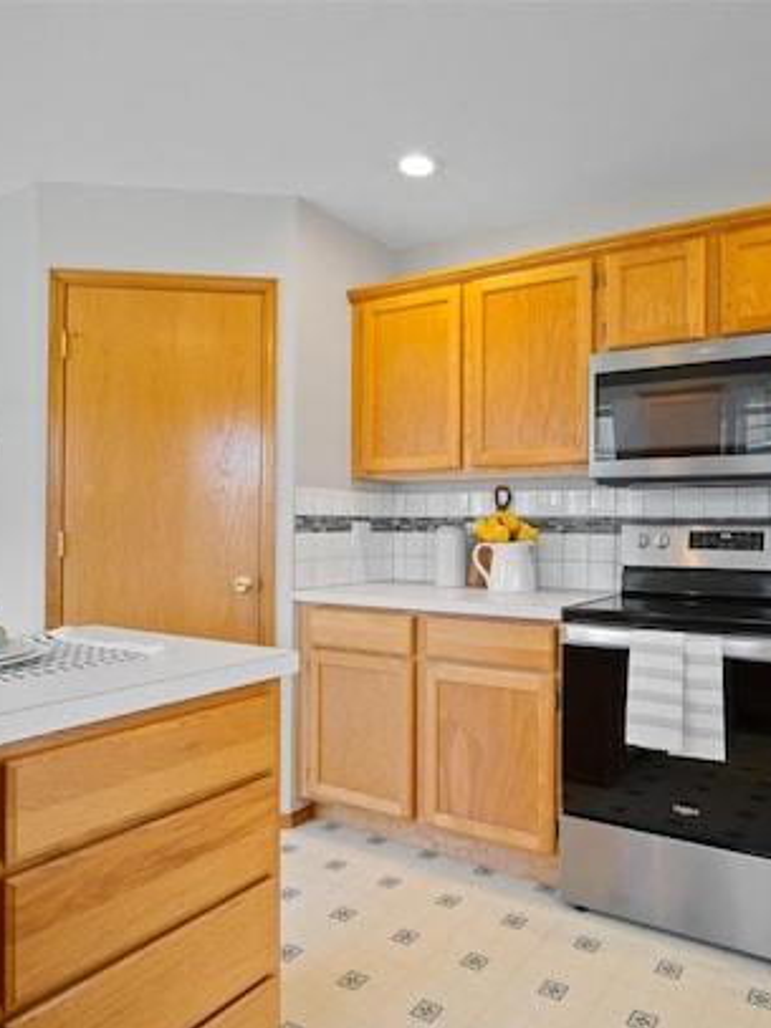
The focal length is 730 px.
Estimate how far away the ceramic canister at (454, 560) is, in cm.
302.3
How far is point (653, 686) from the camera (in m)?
2.057
